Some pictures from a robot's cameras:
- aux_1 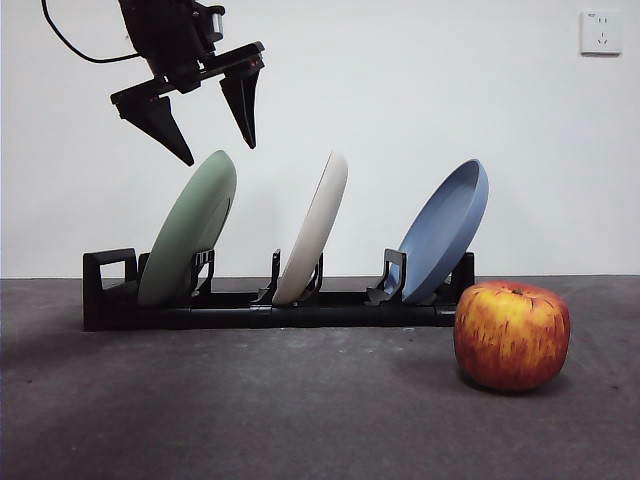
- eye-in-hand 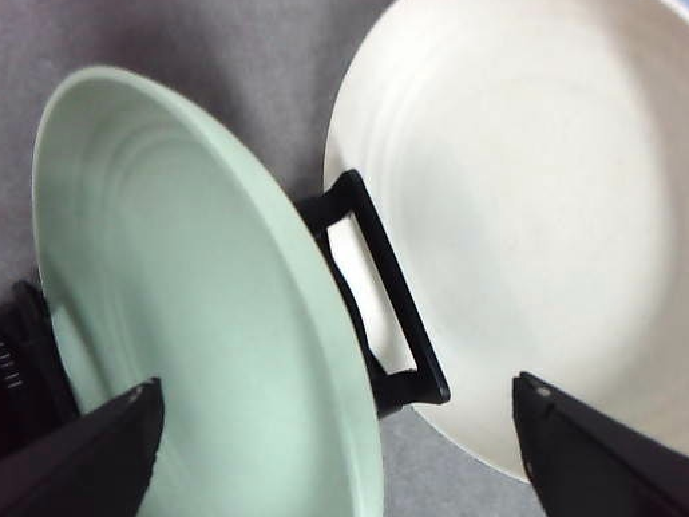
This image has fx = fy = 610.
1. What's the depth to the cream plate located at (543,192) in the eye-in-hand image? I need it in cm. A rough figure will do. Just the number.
25
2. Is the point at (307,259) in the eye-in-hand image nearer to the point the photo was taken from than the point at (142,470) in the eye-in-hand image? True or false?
false
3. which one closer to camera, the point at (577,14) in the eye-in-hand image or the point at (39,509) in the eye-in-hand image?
point at (39,509) in the eye-in-hand image
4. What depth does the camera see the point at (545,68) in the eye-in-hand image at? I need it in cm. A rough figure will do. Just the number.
23
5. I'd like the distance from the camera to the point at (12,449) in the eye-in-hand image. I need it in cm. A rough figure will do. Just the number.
26
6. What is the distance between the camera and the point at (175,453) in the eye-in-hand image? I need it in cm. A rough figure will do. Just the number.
25
